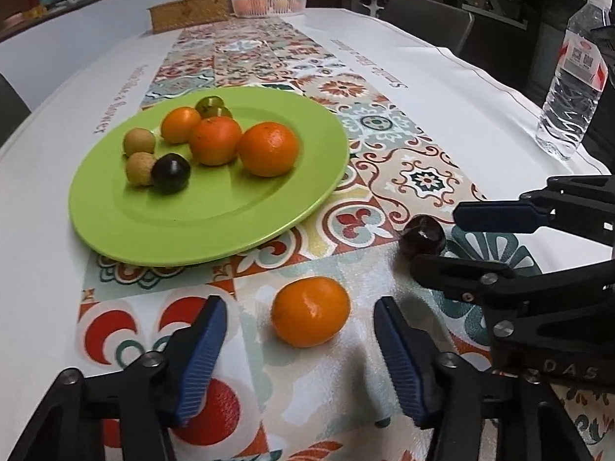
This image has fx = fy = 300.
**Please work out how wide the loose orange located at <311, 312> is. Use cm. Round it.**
Around 3 centimetres.

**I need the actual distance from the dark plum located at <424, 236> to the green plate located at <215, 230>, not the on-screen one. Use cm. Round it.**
Around 11 centimetres.

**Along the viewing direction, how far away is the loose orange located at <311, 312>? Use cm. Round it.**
Around 12 centimetres.

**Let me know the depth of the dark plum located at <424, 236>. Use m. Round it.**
Around 0.15 metres.

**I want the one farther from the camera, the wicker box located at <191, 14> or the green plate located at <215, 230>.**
The wicker box.

